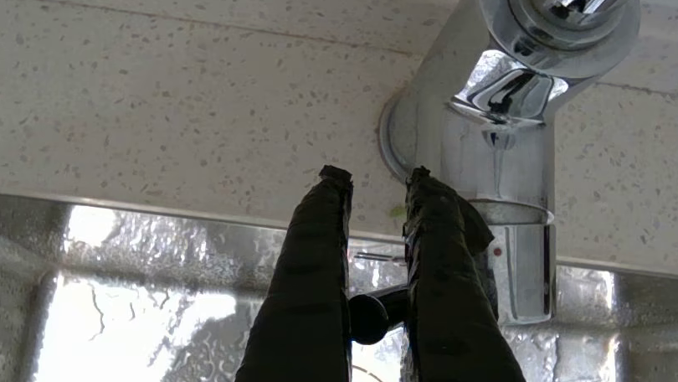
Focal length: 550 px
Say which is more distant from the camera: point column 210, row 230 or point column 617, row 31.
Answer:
My answer is point column 210, row 230.
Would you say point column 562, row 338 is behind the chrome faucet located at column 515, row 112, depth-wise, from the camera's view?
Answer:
yes
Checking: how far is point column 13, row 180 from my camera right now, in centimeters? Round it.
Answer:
Somewhere near 22 cm.
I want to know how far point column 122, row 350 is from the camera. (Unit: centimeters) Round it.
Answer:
Somewhere near 39 cm.
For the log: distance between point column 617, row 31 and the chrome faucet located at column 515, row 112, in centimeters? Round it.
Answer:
Straight line: 3 cm.
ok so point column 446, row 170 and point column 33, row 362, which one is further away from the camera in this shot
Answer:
Point column 33, row 362 is the more distant one.
